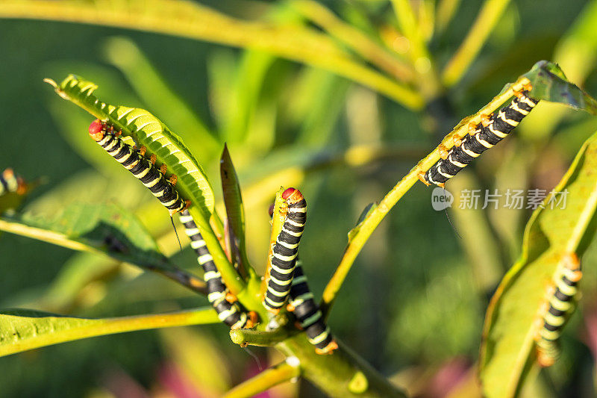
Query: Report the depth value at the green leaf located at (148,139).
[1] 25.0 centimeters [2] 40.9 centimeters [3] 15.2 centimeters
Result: 2
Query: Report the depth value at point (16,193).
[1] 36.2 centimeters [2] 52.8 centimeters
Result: 2
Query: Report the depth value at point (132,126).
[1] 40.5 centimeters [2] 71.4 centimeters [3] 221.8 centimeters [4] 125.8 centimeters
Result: 1
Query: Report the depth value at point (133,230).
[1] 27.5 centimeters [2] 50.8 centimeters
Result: 2
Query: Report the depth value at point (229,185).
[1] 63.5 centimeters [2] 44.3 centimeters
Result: 2
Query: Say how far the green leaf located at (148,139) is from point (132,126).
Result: 1.0 centimeters
